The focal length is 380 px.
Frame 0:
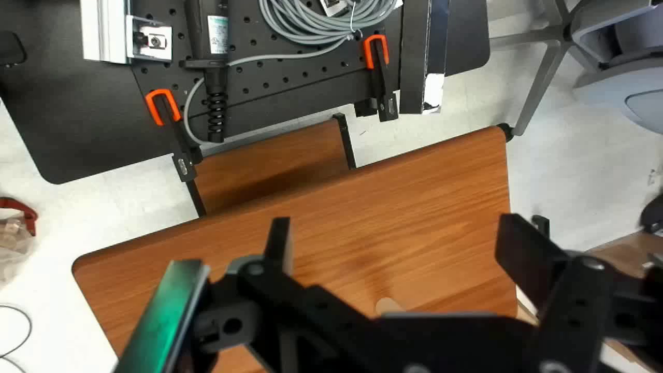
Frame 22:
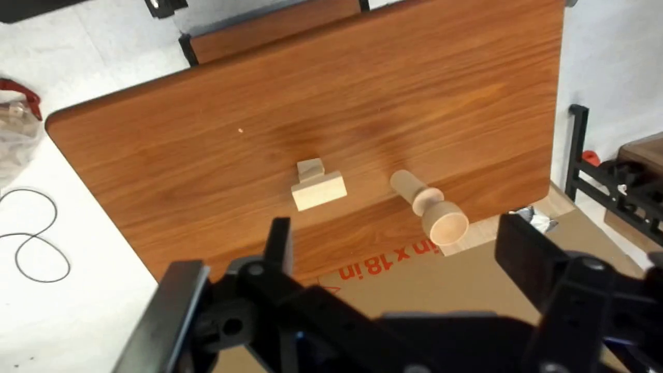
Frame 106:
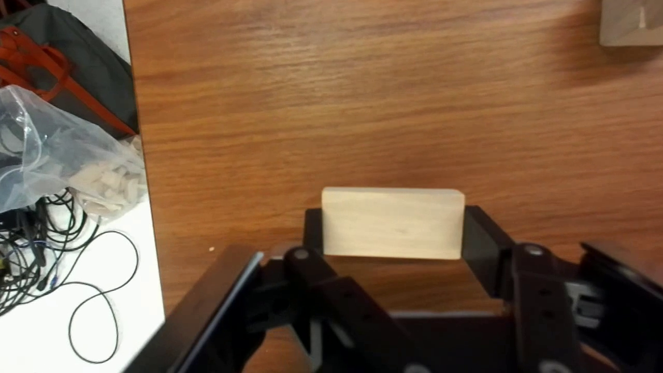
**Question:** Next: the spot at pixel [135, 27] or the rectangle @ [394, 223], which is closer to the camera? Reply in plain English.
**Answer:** The rectangle @ [394, 223] is in front.

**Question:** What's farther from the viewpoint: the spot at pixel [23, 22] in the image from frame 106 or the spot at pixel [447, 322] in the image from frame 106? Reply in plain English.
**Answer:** The spot at pixel [23, 22] in the image from frame 106 is more distant.

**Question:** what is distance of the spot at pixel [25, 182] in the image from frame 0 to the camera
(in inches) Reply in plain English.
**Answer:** 43 inches, roughly.

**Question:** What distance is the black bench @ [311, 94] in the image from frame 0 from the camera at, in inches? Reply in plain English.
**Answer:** Close to 19 inches.

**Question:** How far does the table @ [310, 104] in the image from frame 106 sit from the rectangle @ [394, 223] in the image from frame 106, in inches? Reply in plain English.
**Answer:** roughly 3 inches

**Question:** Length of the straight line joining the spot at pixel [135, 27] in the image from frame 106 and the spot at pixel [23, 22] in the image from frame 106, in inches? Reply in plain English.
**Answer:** Just about 31 inches.

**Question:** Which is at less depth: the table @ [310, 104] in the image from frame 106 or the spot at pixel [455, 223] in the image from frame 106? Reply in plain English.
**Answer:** Looks like the spot at pixel [455, 223] in the image from frame 106.

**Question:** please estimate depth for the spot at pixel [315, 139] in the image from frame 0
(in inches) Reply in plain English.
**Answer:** It's about 29 inches away.

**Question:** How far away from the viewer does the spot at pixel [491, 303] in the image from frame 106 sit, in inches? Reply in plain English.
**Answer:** Estimated at 7 inches.

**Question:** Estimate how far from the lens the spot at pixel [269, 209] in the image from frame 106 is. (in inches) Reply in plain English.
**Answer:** I'd estimate 8 inches.

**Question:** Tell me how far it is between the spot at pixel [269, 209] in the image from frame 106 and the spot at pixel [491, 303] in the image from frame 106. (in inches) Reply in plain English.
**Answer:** Somewhere around 5 inches.

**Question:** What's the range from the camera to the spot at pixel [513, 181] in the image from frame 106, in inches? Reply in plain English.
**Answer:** It's roughly 7 inches from the lens.

